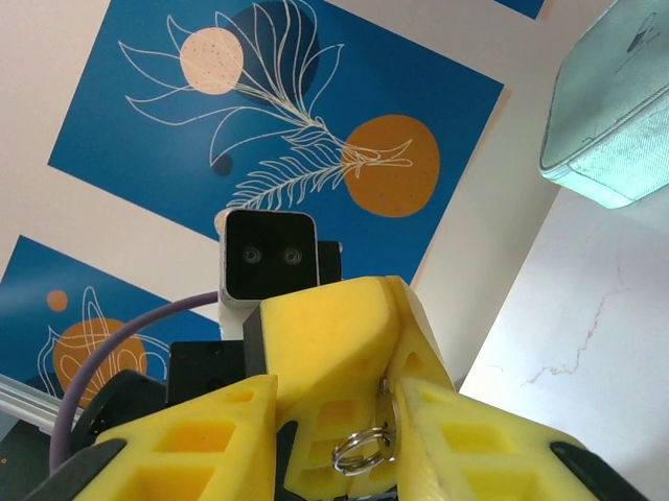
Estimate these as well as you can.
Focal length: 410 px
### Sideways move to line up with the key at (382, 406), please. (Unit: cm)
right 1.1 cm

